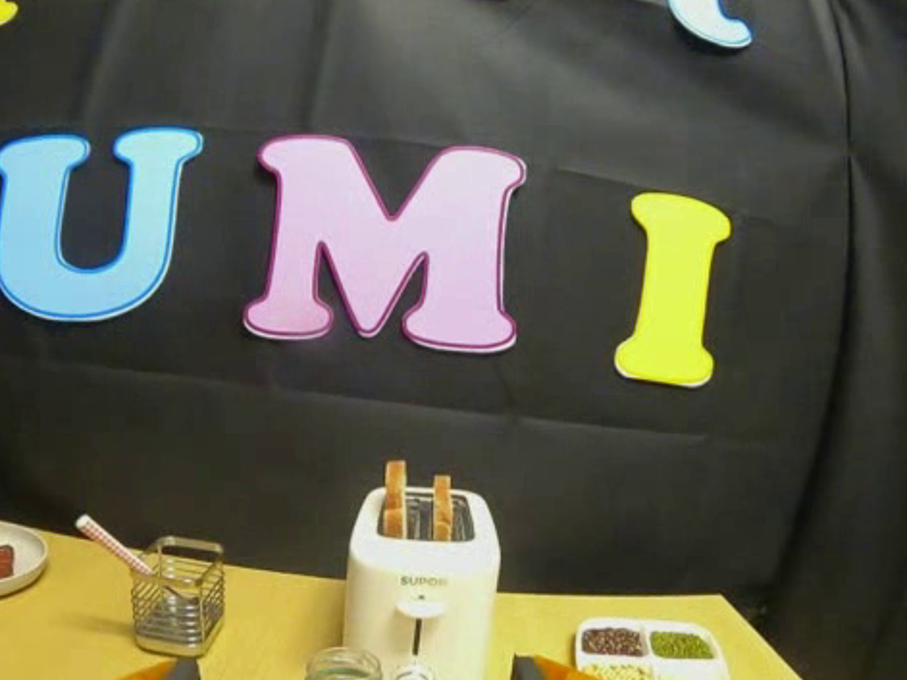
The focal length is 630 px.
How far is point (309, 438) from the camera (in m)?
0.797
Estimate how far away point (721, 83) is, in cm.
72.7
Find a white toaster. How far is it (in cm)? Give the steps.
Position in the image: (420, 582)
Edges: (345, 590), (493, 602)
Size in the image = √((493 - 345)² + (602 - 590)²) = 148 px
Actual size ≈ 11.4 cm
Distance = focal length × actual size / size in the image = 630 × 11.4 / 148 = 48.5 cm
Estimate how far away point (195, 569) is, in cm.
63.9
